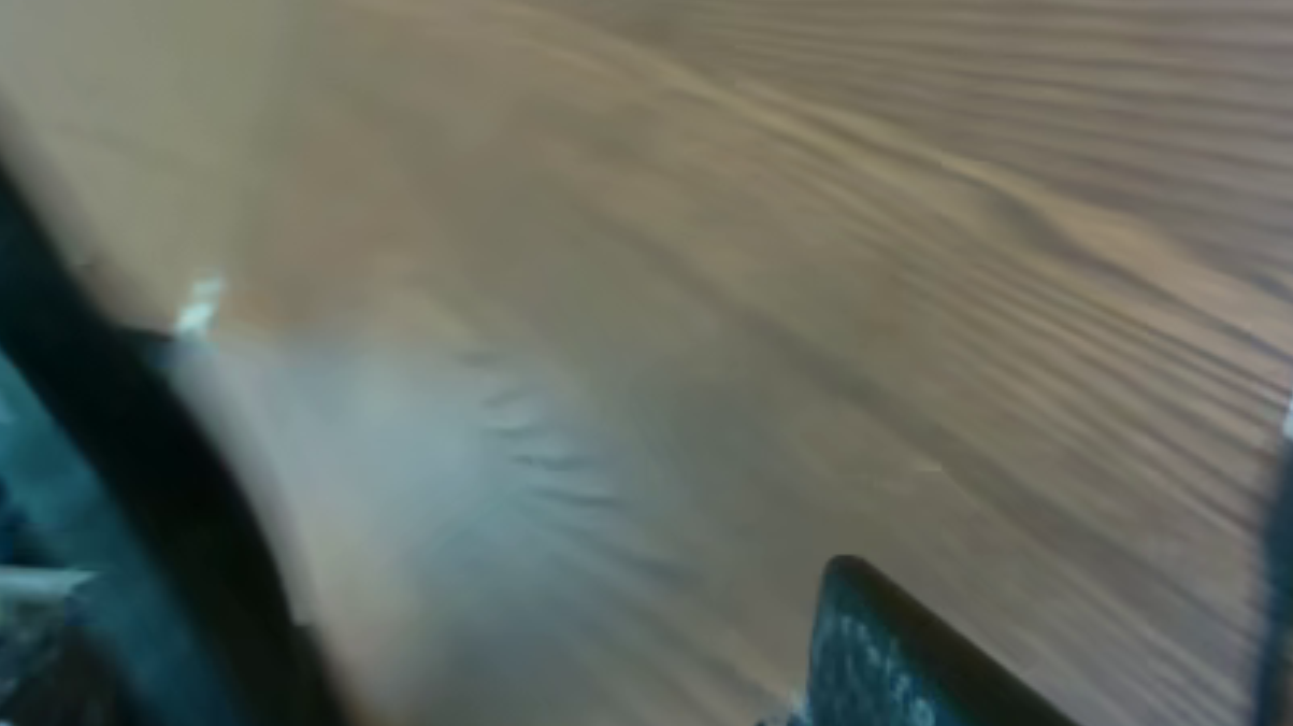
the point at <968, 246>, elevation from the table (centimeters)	0
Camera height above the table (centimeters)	26
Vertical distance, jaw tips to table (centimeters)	21
